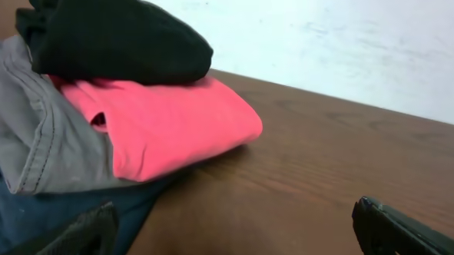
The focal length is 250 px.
The in-plane displacement between the gripper axis and the dark cloth at pixel x=97, y=34 amounts to 11.9 cm left and 4.7 cm up.
Projected onto the approach axis, the distance from the fingertips to the dark cloth at pixel x=97, y=34 comes to 15.4 cm.
